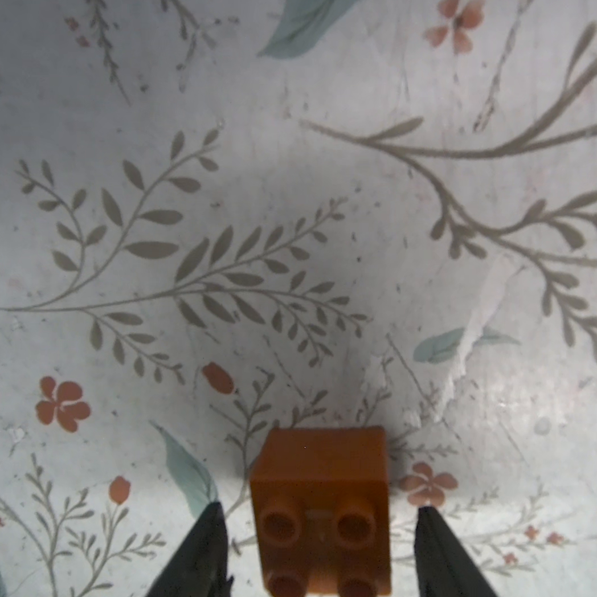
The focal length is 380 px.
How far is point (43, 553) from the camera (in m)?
0.125
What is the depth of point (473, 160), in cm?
8.2
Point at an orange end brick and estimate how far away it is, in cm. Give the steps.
Location: (318, 481)
Endpoints: (254, 519), (388, 515)
Apparent size = sqrt((388 - 254)^2 + (519 - 515)^2) = 134 px
Real size: about 2.9 cm
Distance = focal length * real size / apparent size = 380 * 2.9 / 134 = 8.2 cm
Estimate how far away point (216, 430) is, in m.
0.106
